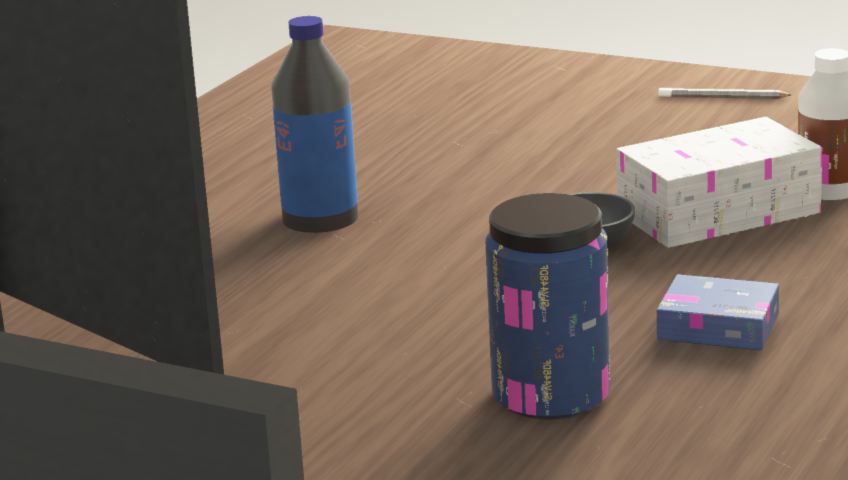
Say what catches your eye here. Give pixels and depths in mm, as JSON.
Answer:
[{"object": "jar", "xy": [548, 305], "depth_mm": 1496}, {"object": "box", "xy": [718, 312], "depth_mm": 1627}]

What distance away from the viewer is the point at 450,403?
156.9cm

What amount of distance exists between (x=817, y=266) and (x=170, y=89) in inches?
28.32

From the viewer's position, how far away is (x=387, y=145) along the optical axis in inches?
81.83

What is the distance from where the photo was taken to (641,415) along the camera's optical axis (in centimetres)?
153.6

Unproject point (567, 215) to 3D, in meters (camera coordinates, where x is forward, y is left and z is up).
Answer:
(1.509, -0.102, 0.017)

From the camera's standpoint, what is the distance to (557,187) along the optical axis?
1954mm

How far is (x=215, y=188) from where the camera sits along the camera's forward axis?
1996mm

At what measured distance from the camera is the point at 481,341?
166.3cm

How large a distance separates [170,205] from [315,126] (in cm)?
58.3

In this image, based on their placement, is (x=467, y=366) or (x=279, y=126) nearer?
(x=467, y=366)

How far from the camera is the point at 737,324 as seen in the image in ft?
5.316

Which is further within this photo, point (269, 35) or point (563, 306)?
point (269, 35)

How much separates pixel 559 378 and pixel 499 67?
0.815 metres

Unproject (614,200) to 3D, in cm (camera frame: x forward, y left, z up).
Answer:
(184.1, -16.6, 3.4)

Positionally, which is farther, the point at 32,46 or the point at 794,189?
the point at 794,189

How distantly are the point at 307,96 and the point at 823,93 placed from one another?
453 millimetres

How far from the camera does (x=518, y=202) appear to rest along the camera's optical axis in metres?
1.536
